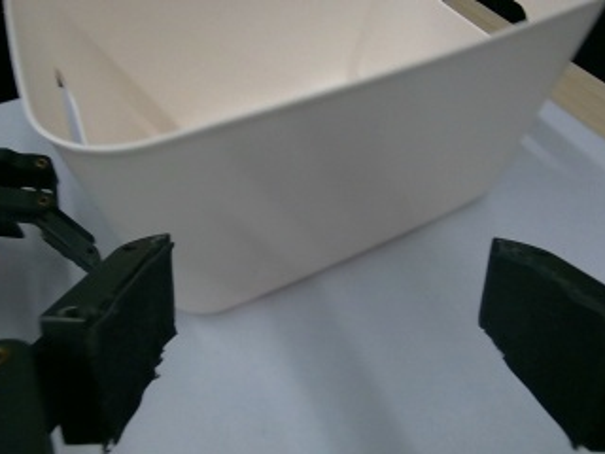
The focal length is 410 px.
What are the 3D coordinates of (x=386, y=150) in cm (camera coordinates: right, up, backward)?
(3.7, 3.4, -18.4)

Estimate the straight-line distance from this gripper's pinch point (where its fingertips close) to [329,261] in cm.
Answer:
14.2

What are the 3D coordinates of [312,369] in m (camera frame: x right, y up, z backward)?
(0.006, -0.081, -0.232)

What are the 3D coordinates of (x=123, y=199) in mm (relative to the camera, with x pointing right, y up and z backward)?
(-64, 10, -146)

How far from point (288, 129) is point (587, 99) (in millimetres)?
396

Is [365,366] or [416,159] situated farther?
[365,366]

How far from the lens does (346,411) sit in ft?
0.721

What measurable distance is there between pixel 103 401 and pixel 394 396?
190 mm

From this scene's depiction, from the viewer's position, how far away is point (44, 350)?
0.062 m

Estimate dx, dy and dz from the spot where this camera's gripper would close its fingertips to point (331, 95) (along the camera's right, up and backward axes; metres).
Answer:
(0.005, 0.051, -0.027)

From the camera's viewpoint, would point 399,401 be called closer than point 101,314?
No

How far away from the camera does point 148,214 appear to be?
0.155 m

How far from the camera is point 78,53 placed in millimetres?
243

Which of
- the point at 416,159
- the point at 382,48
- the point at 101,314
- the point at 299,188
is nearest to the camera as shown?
the point at 101,314

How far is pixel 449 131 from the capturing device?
0.195m

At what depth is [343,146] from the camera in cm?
16.7

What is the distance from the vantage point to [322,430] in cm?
21.4

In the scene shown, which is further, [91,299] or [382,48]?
[382,48]

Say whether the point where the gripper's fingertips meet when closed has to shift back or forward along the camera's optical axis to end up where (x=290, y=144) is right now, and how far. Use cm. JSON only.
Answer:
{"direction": "forward", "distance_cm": 4.0}

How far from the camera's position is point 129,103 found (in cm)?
29.2

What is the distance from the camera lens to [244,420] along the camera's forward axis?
0.712 ft

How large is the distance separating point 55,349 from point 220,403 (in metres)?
0.178

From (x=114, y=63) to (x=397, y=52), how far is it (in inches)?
8.53

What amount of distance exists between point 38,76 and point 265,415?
0.193 meters

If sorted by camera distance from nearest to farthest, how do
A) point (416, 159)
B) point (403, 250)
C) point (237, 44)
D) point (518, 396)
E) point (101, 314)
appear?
point (101, 314)
point (416, 159)
point (518, 396)
point (403, 250)
point (237, 44)

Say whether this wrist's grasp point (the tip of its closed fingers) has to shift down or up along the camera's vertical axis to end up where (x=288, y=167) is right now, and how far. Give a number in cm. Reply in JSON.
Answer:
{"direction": "up", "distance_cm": 3.0}

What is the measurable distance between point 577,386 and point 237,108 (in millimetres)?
315
